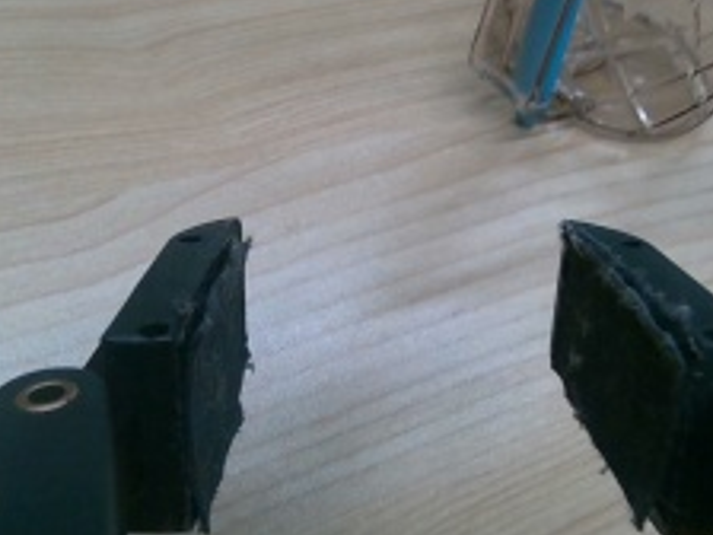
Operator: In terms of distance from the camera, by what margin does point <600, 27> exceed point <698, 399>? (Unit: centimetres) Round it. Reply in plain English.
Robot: My estimate is 10 cm.
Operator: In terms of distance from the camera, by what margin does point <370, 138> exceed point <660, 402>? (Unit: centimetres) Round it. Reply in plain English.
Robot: My estimate is 11 cm.
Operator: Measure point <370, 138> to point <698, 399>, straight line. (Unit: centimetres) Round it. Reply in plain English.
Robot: I'd say 12 cm.
